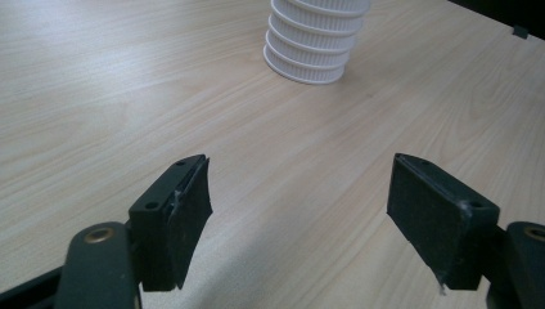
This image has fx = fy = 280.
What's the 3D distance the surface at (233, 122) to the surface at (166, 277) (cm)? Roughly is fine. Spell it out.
Fourteen centimetres.
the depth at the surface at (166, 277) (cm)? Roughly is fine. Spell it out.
Seven centimetres.
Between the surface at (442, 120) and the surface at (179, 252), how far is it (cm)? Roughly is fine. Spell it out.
Twenty-five centimetres.
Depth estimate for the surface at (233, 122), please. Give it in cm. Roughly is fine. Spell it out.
Twenty centimetres.
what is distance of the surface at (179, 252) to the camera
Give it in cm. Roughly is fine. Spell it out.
Seven centimetres.
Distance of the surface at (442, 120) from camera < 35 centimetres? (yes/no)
Yes.
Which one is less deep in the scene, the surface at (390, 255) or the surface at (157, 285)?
The surface at (157, 285).
